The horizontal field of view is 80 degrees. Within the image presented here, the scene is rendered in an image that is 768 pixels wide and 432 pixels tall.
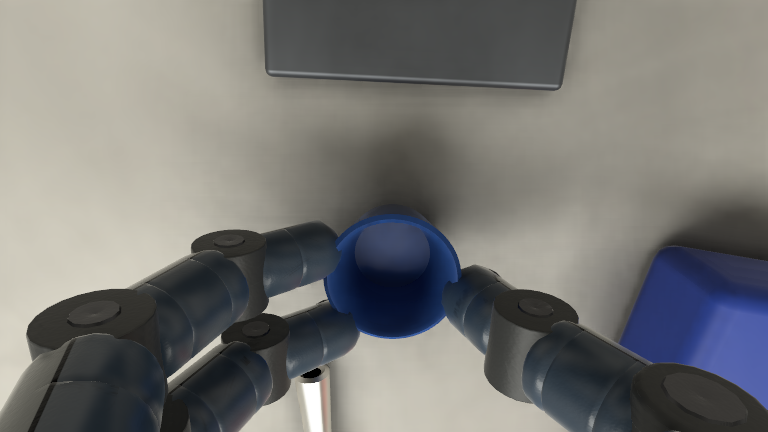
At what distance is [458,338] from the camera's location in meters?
0.16

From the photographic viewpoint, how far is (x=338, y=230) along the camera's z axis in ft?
0.47

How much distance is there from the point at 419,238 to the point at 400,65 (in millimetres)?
48

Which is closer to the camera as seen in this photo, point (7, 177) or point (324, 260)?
point (324, 260)

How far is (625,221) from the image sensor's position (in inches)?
5.67

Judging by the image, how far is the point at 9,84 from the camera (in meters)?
0.13

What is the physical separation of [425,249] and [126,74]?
0.10m

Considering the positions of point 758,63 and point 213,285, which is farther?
point 758,63

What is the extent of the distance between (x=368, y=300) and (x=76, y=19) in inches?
4.35

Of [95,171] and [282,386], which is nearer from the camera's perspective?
[282,386]

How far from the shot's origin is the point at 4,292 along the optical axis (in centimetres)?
15.2

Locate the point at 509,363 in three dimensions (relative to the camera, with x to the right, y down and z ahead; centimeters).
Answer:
(2.7, 3.2, 9.9)

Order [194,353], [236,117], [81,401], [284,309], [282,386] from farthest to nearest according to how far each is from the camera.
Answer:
[284,309], [236,117], [282,386], [194,353], [81,401]

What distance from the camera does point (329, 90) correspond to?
5.12 inches

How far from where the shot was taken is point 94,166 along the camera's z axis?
0.451ft

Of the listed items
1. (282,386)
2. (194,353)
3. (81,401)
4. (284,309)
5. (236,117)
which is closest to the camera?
(81,401)

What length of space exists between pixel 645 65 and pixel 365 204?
89mm

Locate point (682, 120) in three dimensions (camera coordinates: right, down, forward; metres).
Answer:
(0.087, -0.028, 0.133)

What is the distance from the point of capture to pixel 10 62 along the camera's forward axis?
12.7 centimetres

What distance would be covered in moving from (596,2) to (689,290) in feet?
0.27

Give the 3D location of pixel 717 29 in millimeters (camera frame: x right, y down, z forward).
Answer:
(91, -51, 125)

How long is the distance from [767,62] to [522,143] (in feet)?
0.23

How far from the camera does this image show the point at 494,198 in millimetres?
141
